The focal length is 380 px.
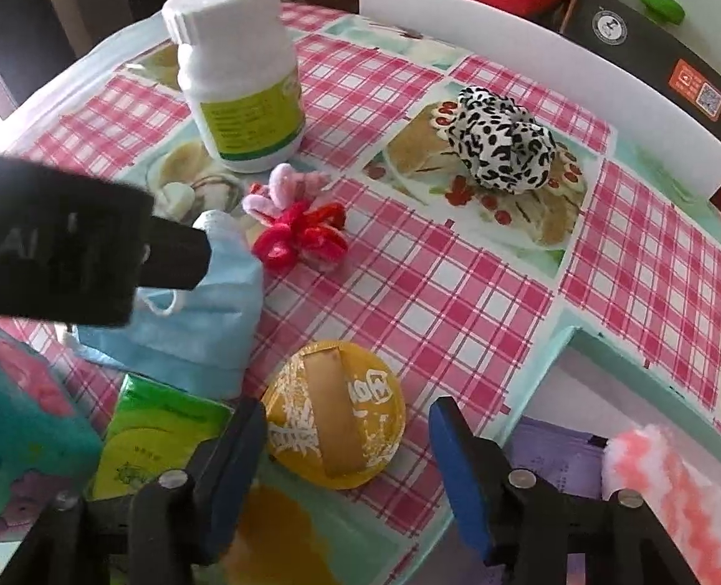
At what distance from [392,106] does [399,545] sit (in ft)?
0.762

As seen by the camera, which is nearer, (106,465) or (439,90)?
(106,465)

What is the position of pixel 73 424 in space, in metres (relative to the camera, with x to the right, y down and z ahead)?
(-0.110, 0.050, 0.110)

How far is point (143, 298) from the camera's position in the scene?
125mm

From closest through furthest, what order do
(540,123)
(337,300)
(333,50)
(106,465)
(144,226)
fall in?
(144,226), (106,465), (337,300), (540,123), (333,50)

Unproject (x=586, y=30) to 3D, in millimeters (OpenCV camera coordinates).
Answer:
(187, -216, 218)

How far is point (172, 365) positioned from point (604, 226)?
0.222m

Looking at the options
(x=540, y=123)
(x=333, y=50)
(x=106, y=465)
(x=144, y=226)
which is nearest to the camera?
(x=144, y=226)

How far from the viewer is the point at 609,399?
13.3 cm

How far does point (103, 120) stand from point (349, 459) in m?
0.283

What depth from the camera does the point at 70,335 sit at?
135mm

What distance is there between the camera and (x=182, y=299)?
12.5 cm

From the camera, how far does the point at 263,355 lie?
147mm

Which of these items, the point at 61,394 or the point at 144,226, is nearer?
the point at 144,226

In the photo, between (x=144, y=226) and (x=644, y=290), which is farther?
(x=644, y=290)

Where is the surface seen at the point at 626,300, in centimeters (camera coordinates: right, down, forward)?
(13.6, 0.3, 16.1)

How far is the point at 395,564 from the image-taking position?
0.363ft

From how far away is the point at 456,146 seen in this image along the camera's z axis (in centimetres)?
17.6

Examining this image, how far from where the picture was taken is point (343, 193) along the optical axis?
0.187 metres

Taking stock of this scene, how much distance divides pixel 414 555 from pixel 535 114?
26.1 centimetres

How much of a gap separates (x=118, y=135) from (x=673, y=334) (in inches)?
14.23

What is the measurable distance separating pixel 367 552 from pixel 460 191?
0.555ft

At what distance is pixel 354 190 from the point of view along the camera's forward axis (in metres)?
0.188
